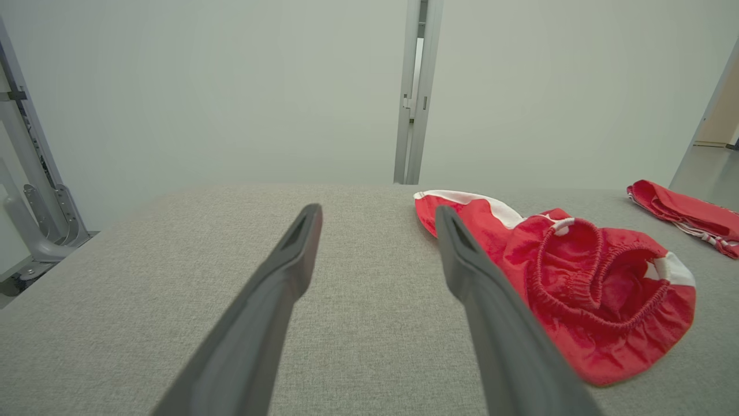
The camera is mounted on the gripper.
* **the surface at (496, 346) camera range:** 6.1 cm
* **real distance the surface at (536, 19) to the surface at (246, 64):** 75.4 cm
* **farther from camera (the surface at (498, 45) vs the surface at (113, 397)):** the surface at (498, 45)
